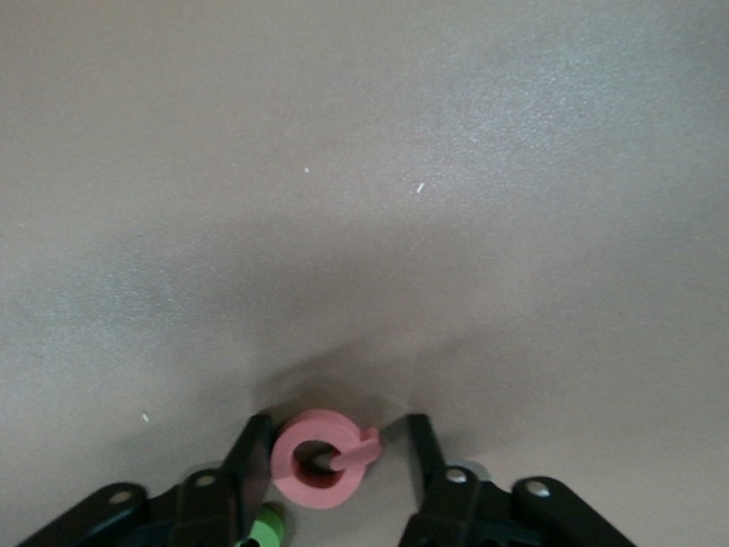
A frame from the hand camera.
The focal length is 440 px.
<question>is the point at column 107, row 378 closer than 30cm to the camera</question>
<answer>Yes</answer>
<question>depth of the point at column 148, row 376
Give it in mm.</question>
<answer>It's about 154mm away.</answer>
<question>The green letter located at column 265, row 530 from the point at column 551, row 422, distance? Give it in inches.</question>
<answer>About 4.2in apart.</answer>
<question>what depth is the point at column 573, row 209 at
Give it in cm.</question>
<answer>About 14.2cm.</answer>
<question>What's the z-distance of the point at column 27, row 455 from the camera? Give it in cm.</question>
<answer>Roughly 15.9cm from the viewpoint.</answer>
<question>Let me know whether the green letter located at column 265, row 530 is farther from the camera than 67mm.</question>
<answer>Yes</answer>
